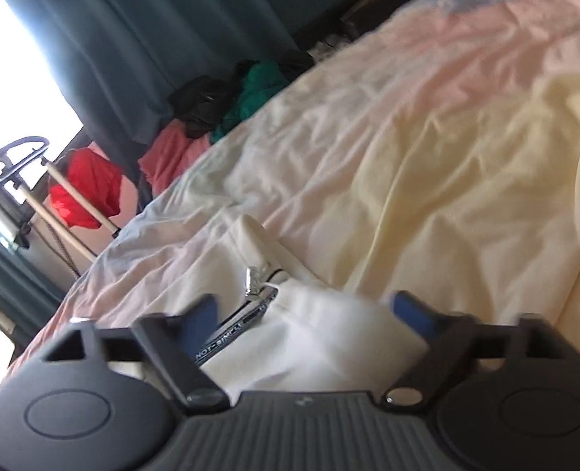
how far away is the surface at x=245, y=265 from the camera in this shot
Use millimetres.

253 millimetres

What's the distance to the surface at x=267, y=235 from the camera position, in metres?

0.268 metres

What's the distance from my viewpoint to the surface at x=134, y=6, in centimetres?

110.3 centimetres

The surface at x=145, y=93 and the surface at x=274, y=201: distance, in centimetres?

128.8 centimetres

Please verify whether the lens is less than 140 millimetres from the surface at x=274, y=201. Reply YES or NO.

NO

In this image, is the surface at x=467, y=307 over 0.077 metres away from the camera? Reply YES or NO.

YES

